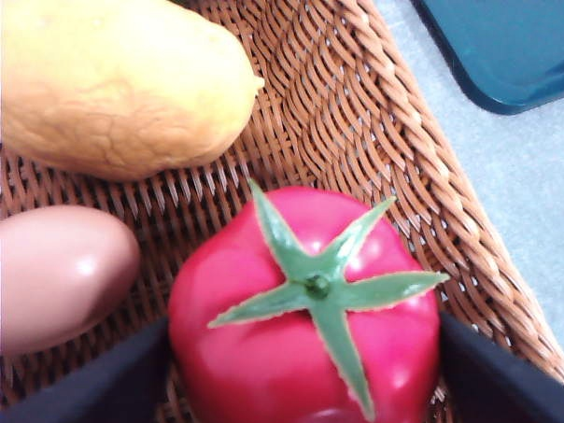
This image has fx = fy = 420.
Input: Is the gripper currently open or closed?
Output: Open
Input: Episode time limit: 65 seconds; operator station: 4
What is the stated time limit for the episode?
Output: 65 seconds
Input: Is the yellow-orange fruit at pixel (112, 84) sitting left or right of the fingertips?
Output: left
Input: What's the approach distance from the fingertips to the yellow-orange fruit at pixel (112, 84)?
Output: 1.3in
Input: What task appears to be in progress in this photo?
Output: The gripper appears to be picking up or placing a tomato in a wicker basket.
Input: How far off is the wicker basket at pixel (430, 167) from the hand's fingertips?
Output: 2.6in
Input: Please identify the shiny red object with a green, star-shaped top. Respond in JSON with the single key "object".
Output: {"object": "tomato"}
